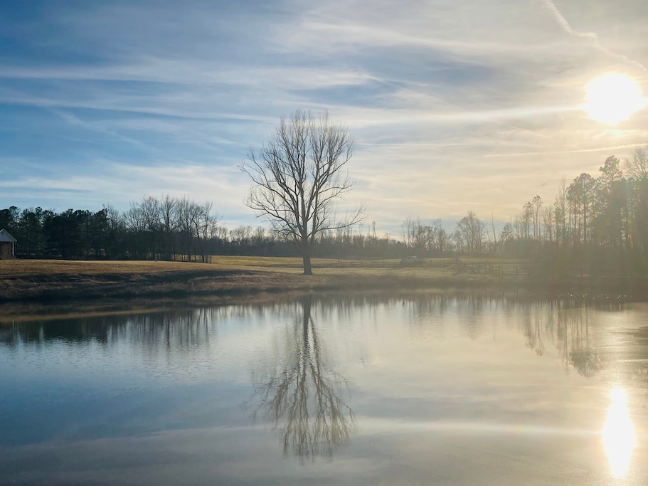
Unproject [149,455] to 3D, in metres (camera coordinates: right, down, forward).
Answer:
(-2.56, 3.10, 8.31)

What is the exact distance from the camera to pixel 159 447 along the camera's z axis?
8.65 m

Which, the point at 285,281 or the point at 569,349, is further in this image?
the point at 285,281

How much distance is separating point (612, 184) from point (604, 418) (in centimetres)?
5425

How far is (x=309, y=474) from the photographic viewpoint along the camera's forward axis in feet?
24.9

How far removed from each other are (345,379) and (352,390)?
41.6 inches

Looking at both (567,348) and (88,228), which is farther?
(88,228)

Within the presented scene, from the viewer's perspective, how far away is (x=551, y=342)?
19.0 meters

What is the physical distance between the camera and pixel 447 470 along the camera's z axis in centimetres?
782

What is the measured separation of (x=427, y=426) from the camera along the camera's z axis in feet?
32.0

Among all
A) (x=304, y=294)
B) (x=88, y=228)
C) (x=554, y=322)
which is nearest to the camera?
(x=554, y=322)

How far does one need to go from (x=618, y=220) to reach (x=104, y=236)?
6029 centimetres

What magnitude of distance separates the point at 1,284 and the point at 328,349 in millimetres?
24213

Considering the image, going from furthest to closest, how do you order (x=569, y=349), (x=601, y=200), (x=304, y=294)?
(x=601, y=200) > (x=304, y=294) > (x=569, y=349)

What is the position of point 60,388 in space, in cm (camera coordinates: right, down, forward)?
(-574, 316, 1231)

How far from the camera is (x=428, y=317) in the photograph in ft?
86.5

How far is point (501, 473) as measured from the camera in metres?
7.74

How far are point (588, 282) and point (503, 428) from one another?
40.2 m

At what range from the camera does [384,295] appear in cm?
4021

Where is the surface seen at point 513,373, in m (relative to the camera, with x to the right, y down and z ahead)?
(4.57, 3.15, 14.17)

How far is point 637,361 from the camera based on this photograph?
1543 centimetres

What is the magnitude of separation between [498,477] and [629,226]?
56.6m

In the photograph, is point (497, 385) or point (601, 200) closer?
point (497, 385)
